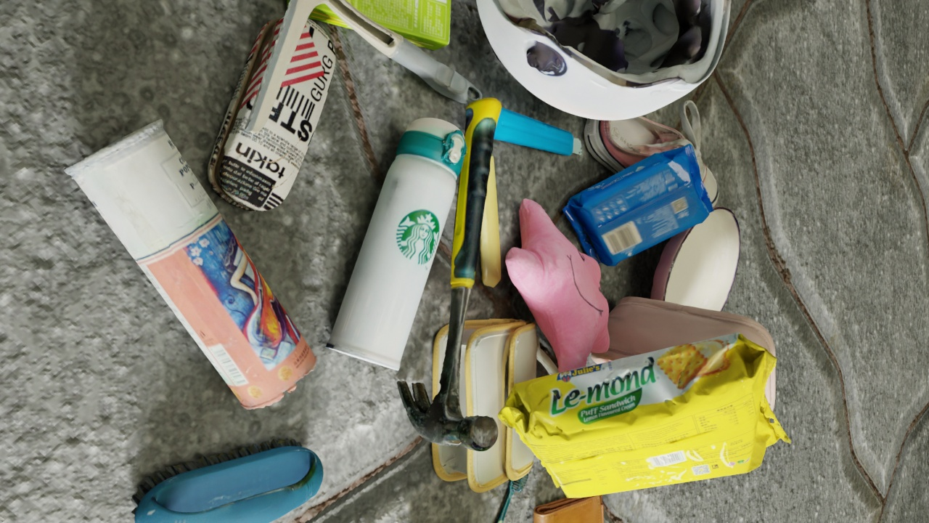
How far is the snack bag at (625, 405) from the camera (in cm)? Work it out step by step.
Opposite edges: (500, 418), (775, 361)
True size across the line of sight: about 26.9 cm
Size in the image = sqrt((775 - 500)^2 + (418 - 361)^2) = 281 px
Focal length: about 670 px
Depth = focal length * true size / size in the image = 670 * 26.9 / 281 = 64.1 cm
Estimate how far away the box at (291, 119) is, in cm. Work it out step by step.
Opposite edges: (311, 20), (237, 206)
True size across the line of sight: about 15.9 cm
Size in the image = sqrt((311 - 237)^2 + (206 - 20)^2) = 200 px
Depth = focal length * true size / size in the image = 670 * 15.9 / 200 = 53.3 cm
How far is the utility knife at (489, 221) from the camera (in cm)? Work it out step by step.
Opposite edges: (491, 155), (491, 287)
True size across the line of sight: about 13.7 cm
Size in the image = 287 - 155 = 132 px
Depth = focal length * true size / size in the image = 670 * 13.7 / 132 = 69.5 cm
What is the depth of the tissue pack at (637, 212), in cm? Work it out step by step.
Opposite edges: (577, 238), (700, 176)
True size across the line of sight: about 15.8 cm
Size in the image = sqrt((700 - 577)^2 + (238 - 176)^2) = 138 px
Depth = focal length * true size / size in the image = 670 * 15.8 / 138 = 76.7 cm
